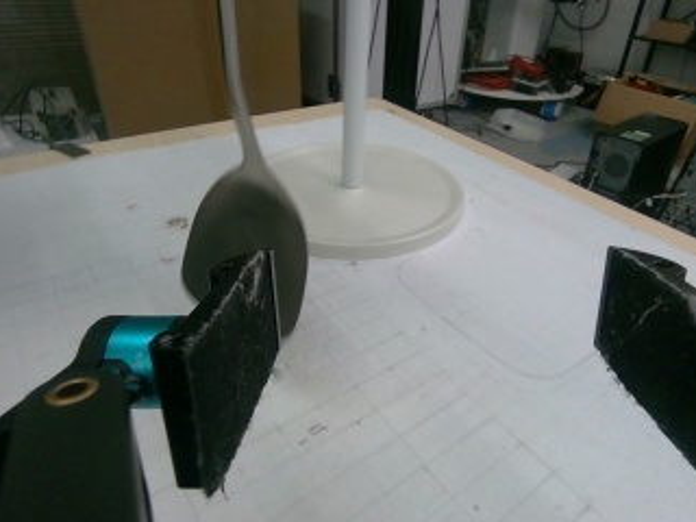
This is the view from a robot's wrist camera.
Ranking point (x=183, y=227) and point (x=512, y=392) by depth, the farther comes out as point (x=183, y=227).
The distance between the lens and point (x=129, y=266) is 14 in.
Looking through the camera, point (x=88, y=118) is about 89 in away.
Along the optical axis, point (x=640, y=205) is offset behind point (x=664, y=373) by 59 in.
